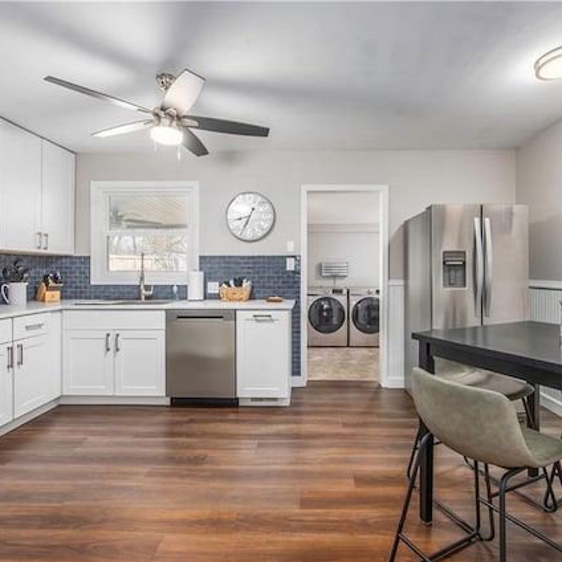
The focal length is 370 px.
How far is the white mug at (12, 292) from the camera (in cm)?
307.4
